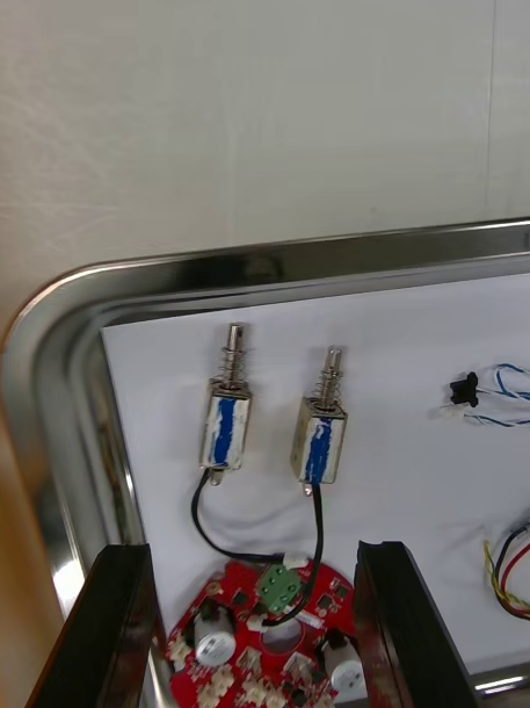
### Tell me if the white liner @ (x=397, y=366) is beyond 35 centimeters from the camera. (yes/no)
No.

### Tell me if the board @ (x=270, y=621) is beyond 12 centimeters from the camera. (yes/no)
Yes.

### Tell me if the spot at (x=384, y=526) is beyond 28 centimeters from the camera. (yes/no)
No.

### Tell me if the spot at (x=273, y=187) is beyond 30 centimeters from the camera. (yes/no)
No.

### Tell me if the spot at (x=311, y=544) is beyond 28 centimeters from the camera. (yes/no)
No.

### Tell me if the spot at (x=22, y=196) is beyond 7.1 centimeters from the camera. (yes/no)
Yes.

